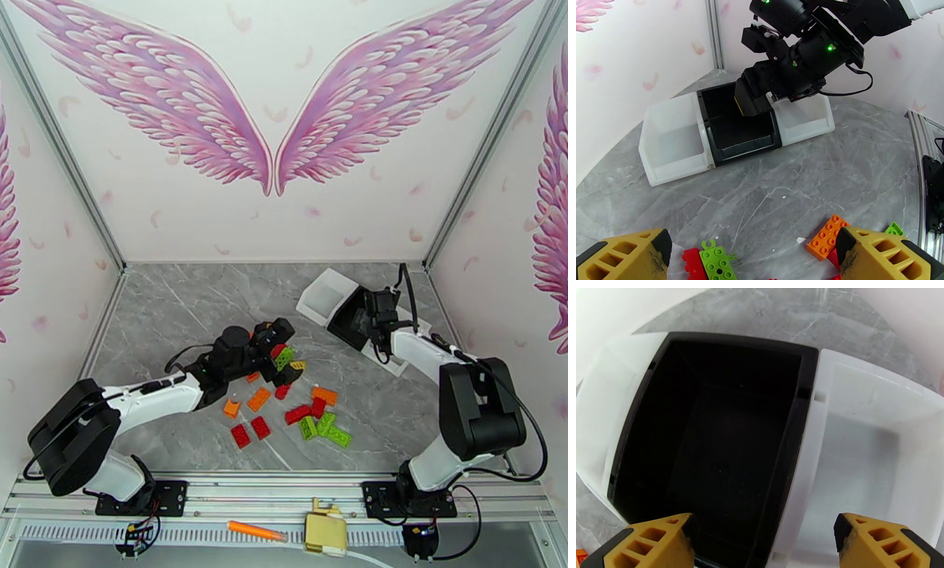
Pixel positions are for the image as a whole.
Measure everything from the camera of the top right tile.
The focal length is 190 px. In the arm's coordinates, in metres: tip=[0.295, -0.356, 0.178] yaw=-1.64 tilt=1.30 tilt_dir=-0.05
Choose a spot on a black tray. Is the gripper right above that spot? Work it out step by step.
Black tray: at (737, 136)
Spot straight below the gripper: (763, 278)
Gap right in the picture ≈ -0.035 m
Gap up in the picture ≈ 0.215 m
Picture right, in the arm's axes = (cos(yaw), sin(yaw)) = (cos(-1.64), sin(-1.64)) = (-0.069, -0.998)
Picture up, in the arm's axes = (-sin(yaw), cos(yaw)) = (0.998, -0.069)
Move = gap right × picture right + gap up × picture up = -0.035 × (-0.069, -0.998) + 0.215 × (0.998, -0.069) = (0.217, 0.020) m
New position = tip + move = (0.295, -0.356) + (0.217, 0.020) = (0.512, -0.336) m
Length of the move = √(0.217² + 0.020²) = 0.218 m
Lined up (within 0.02 m)? 0.218 ≥ 0.02, so no
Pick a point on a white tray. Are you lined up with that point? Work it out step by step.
White tray: at (670, 138)
Spot straight below the gripper: (763, 278)
Gap right in the picture ≈ -0.202 m
Gap up in the picture ≈ 0.281 m
Picture right, in the arm's axes = (cos(yaw), sin(yaw)) = (cos(-1.64), sin(-1.64)) = (-0.069, -0.998)
Picture up, in the arm's axes = (-sin(yaw), cos(yaw)) = (0.998, -0.069)
Move = gap right × picture right + gap up × picture up = -0.202 × (-0.069, -0.998) + 0.281 × (0.998, -0.069) = (0.294, 0.182) m
New position = tip + move = (0.295, -0.356) + (0.294, 0.182) = (0.589, -0.174) m
Length of the move = √(0.294² + 0.182²) = 0.346 m
Lined up (within 0.02 m)? 0.346 ≥ 0.02, so no
